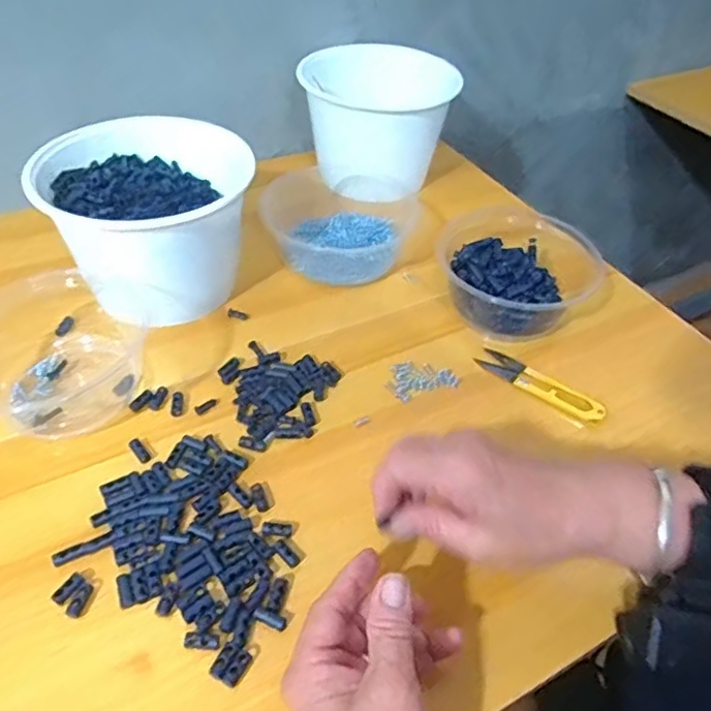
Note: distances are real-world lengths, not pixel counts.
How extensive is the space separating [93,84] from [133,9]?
0.080 meters

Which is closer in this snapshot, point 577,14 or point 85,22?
point 85,22

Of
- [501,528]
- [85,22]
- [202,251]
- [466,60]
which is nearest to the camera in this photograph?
[501,528]

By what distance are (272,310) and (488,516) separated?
283 millimetres

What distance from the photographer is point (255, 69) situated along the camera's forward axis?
624mm

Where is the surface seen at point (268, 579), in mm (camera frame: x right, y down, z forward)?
(-50, 128, 354)

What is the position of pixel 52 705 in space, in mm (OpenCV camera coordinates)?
(-150, 173, 306)

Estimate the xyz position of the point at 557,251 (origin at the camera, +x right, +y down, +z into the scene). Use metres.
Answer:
(0.183, -0.094, 0.561)

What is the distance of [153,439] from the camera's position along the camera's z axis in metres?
0.420

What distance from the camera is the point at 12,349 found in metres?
0.474

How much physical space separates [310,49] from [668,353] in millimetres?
442

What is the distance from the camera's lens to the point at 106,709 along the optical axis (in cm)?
30.7

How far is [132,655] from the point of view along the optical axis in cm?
32.4

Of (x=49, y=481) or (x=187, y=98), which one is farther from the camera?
(x=187, y=98)

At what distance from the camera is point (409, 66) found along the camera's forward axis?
611 mm

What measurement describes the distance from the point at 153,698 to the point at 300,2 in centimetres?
58.3

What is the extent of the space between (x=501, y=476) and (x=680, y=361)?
27.1 cm

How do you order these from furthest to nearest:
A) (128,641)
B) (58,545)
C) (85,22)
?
(85,22), (58,545), (128,641)

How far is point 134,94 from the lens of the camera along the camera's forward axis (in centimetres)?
61.8

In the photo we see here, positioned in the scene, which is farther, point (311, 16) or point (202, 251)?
point (311, 16)

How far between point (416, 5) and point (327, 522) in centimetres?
54.6

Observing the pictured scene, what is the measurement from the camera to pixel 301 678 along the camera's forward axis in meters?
0.271

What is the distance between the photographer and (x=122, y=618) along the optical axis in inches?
13.23
